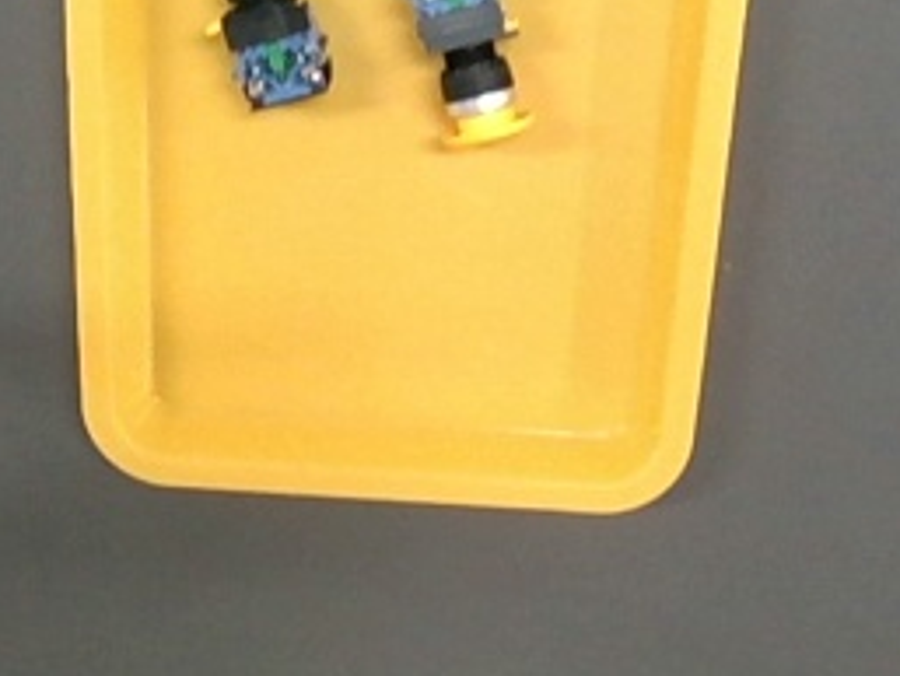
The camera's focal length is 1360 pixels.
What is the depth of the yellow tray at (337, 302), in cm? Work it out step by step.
Actual size ~ 26.5 cm
Edge pixels: (68, 62), (728, 101)
Size in the image = sqrt((728 - 68)**2 + (101 - 62)**2) = 661 px
Depth = focal length * actual size / size in the image = 1360 * 26.5 / 661 = 54.5 cm
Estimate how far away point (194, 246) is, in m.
0.593
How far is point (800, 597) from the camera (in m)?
0.639
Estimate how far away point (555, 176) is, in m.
0.577
